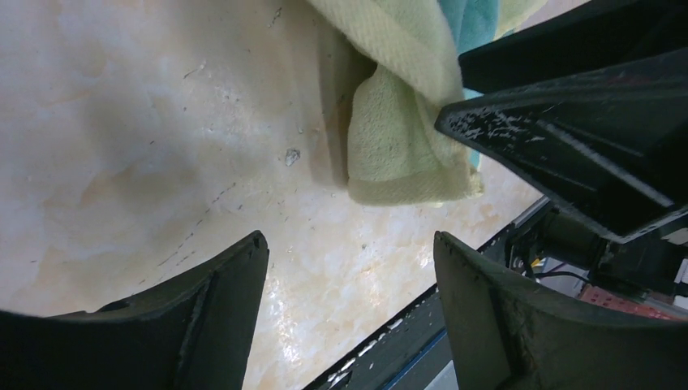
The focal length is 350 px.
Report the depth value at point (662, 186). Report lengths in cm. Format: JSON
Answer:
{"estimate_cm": 10.9}
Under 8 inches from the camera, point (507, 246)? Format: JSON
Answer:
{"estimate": false}
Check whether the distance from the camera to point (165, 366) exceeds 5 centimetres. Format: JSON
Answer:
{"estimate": true}
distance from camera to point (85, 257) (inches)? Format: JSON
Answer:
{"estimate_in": 5.2}
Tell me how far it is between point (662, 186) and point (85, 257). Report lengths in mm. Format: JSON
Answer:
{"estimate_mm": 202}
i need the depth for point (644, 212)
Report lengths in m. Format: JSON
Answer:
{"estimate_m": 0.116}
